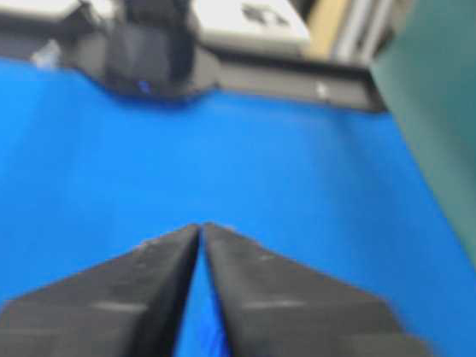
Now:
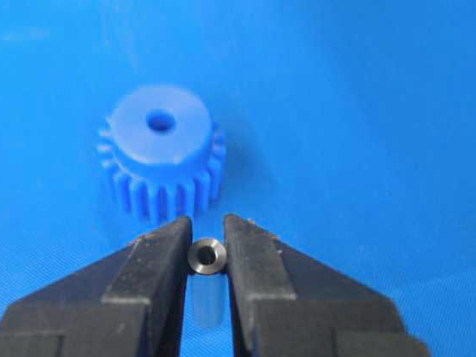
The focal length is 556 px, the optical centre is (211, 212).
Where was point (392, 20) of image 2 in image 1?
[419, 276]
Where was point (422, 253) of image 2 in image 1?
out of view
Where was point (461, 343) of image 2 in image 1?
out of view
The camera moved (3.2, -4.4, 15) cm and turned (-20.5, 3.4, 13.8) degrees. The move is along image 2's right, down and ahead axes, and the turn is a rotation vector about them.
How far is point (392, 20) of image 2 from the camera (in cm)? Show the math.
In image 1: (419, 276)
Lens distortion: small
With the camera's turn undone = (419, 276) rotated by (20.5, -3.4, -13.8) degrees = (374, 27)
Parallax in x = 374 - 392 = -18 px
Pixels from centre = 374 - 211 = 163 px
Depth = (focal length · move right - pixels from centre · move ahead) / parallax = (556 · 3.2 - 163 · 15) / (-18) = (1779.2 - 2445) / (-18) = -665.8 / (-18) = 37.0 cm
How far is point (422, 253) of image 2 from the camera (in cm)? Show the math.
In image 1: out of view, so can't triangulate
Depth by eye ≈ 28.4 cm
